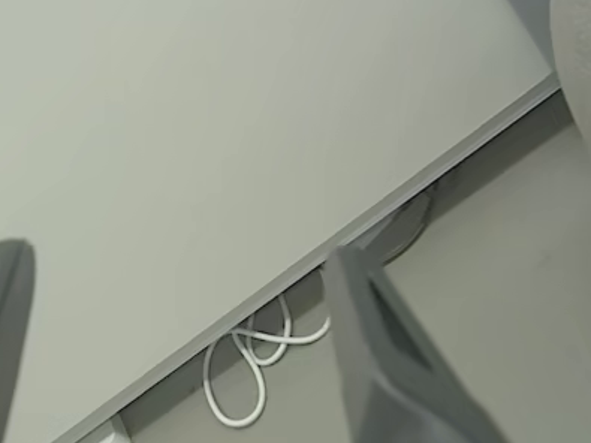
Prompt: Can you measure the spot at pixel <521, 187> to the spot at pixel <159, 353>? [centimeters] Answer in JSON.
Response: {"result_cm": 44}

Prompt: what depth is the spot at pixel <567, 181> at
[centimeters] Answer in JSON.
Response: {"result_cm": 77}

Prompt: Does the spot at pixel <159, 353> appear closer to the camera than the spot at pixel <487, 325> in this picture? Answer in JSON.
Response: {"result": false}

